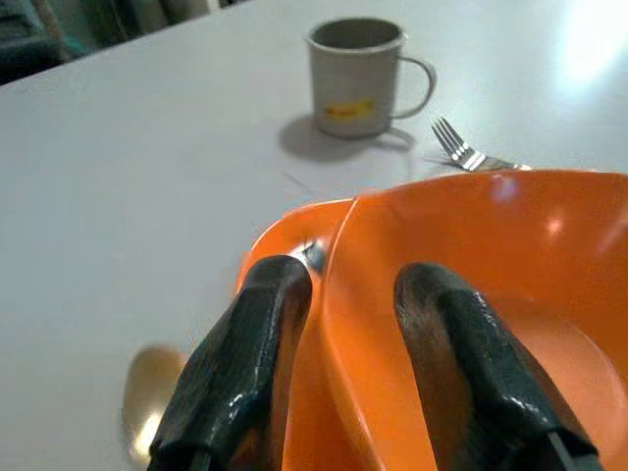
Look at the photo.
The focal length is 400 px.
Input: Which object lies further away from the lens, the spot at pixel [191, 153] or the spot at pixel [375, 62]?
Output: The spot at pixel [191, 153].
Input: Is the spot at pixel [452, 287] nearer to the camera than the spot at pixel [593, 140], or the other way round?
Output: The spot at pixel [452, 287].
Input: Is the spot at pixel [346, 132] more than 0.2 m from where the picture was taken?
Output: Yes.
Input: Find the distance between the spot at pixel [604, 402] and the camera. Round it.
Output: 0.20 m.
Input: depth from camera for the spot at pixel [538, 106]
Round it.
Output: 0.39 m.
